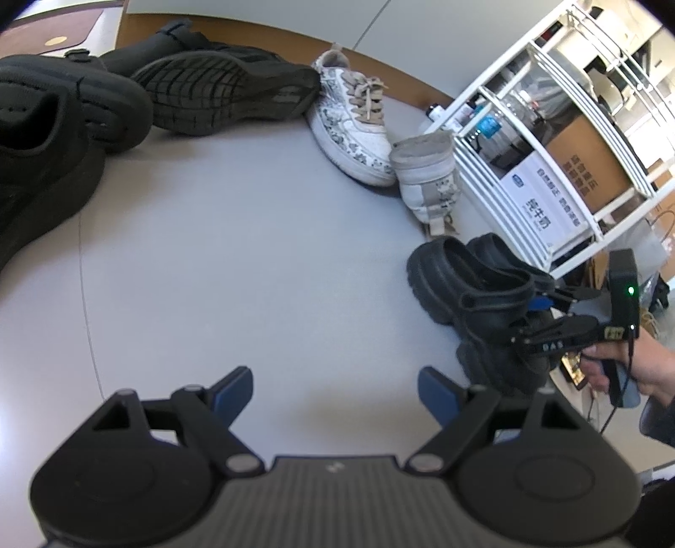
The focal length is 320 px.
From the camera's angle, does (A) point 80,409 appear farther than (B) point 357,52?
No

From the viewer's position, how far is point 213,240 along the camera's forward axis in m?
0.282

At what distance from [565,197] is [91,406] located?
1.015 metres

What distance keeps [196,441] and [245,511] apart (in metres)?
0.028

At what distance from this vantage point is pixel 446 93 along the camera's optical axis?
789 millimetres

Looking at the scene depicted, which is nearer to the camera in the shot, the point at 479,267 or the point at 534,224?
the point at 479,267

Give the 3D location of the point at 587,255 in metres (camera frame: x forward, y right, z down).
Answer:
(0.481, 0.513, -0.086)

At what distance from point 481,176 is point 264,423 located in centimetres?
77.3

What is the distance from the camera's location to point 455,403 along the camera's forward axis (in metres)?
0.094

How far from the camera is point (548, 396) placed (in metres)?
0.077

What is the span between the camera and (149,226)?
9.94 inches

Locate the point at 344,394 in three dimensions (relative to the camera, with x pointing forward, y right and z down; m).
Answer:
(0.279, 0.007, 0.089)

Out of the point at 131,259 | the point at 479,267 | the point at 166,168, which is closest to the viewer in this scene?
the point at 131,259

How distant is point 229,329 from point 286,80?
1.110 ft

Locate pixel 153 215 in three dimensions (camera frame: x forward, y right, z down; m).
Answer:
(0.259, -0.177, -0.080)

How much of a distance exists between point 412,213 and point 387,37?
481 mm

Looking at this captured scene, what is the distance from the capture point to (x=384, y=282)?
1.225 ft

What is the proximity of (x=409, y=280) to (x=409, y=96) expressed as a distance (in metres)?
0.699

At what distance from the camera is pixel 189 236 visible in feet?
0.888

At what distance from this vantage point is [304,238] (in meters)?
0.341

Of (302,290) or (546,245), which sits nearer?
(302,290)

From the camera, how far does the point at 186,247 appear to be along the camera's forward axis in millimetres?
265

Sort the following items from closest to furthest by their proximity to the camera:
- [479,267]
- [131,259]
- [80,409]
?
[80,409]
[131,259]
[479,267]
